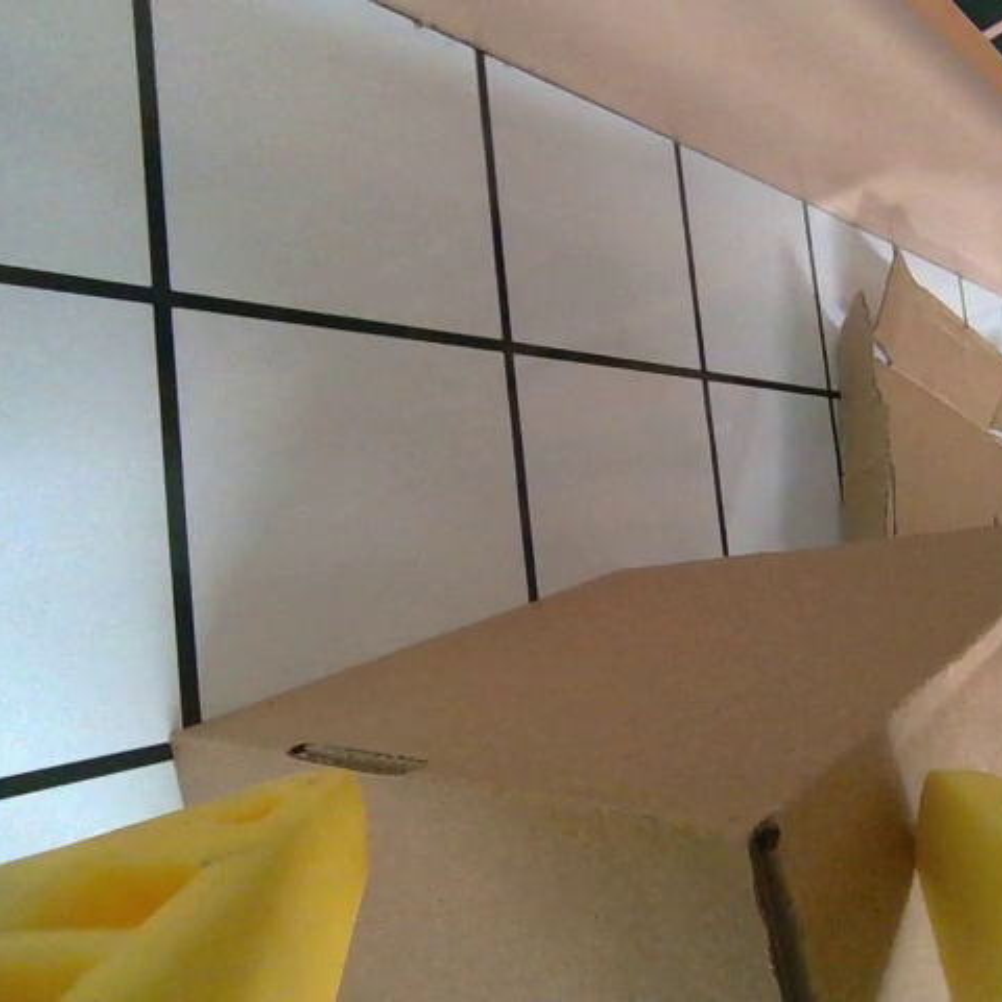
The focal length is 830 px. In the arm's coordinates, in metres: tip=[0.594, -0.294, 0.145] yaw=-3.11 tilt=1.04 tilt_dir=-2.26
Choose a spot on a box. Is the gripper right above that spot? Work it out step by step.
Box: at (643, 781)
Where the gripper would land: (636, 806)
Error right in the image ≈ -0.001 m
Error up in the image ≈ 0.003 m
Image right, in the arm's axes = (cos(yaw), sin(yaw)) = (cos(-3.11), sin(-3.11)) = (-1.000, -0.032)
Image up, in the arm's axes = (-sin(yaw), cos(yaw)) = (0.032, -1.000)
Move = error right × image right + error up × image up = -0.001 × (-1.000, -0.032) + 0.003 × (0.032, -1.000) = (0.001, -0.003) m
Goal = tip + move = (0.594, -0.294) + (0.001, -0.003) = (0.595, -0.297) m
Length of the move = √(0.001² + (-0.003)²) = 0.003 m
Lined up (within 0.02 m)? 0.003 < 0.02, so yes
